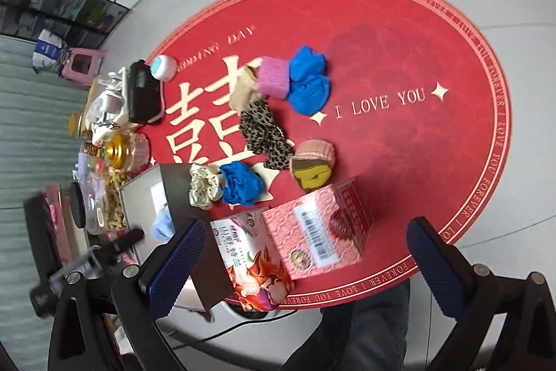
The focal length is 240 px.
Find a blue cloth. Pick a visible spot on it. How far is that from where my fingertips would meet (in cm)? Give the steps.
Where the fingertips would meet: at (307, 217), depth ≈ 12.9 cm
Blue cloth: at (245, 184), depth ≈ 36.0 cm
Forward = object depth - fingertip depth = 36.0 - 12.9 = 23.1 cm
Right of the fingertips ≈ -9.4 cm
Down from the fingertips ≈ 1.6 cm
Straight-line distance = sqrt(forward^2 + right^2 + down^2) = sqrt(23.1^2 + (-9.4)^2 + 1.6^2) = 25.0 cm
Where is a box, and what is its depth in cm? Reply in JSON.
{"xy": [319, 232], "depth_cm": 20.5}
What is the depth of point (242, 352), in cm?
91.9
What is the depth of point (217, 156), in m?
0.434
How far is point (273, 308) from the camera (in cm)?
28.9
